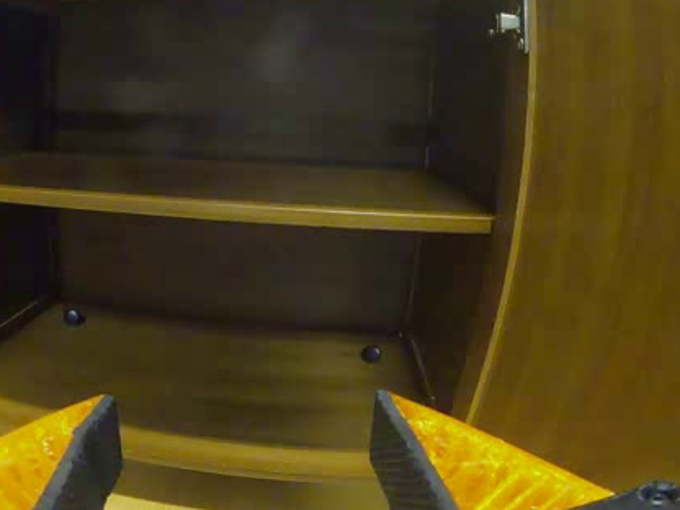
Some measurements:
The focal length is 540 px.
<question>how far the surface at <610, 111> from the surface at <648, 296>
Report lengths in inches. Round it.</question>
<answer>Approx. 4 in</answer>
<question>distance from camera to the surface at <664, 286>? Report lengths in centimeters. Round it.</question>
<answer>Approx. 19 cm</answer>
